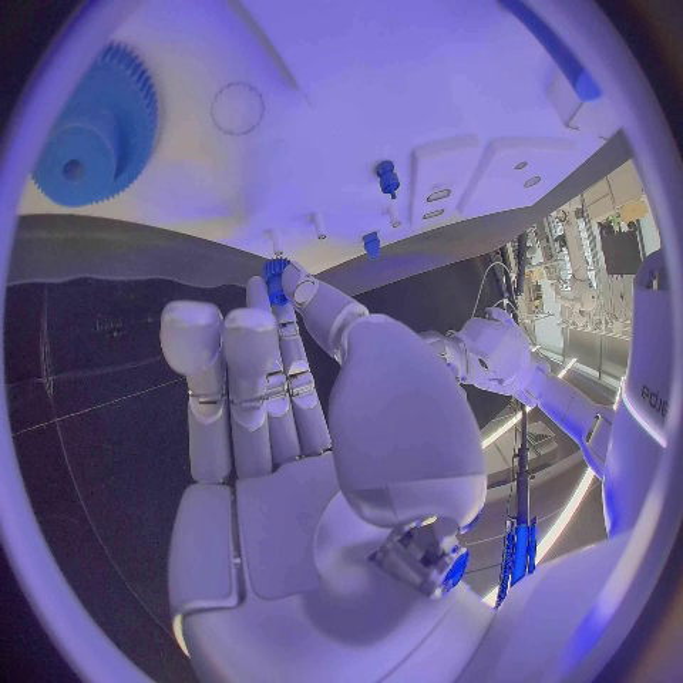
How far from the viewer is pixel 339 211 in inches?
6.42

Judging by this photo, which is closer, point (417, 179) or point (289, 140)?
point (289, 140)

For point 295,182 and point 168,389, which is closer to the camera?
point 295,182

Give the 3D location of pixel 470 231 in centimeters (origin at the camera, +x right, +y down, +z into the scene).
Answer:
(24.9, -16.3, 27.9)

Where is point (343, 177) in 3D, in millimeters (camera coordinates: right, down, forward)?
(6, -96, 120)

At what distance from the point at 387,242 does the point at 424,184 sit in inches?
5.78

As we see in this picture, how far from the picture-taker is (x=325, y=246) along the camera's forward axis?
0.774 feet

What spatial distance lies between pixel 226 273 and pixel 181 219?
118mm

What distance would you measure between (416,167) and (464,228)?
227 millimetres

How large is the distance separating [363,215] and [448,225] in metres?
0.165

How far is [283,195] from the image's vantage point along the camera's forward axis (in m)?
0.122

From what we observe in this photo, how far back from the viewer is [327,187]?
0.127 m

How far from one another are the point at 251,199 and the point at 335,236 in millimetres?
121

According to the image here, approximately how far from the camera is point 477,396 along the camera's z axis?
1.164m

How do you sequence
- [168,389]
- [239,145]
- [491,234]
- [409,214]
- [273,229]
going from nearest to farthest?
[239,145] < [273,229] < [409,214] < [491,234] < [168,389]

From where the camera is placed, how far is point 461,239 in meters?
0.324

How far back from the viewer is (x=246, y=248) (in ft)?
0.568

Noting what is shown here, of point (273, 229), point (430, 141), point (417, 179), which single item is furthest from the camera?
point (273, 229)

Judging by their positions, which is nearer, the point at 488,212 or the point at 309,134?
the point at 309,134

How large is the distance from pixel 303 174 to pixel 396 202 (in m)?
0.104

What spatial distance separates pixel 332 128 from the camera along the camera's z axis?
0.078m

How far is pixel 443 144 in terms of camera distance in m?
0.093

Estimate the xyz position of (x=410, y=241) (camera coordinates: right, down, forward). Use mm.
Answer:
(126, -134, 288)
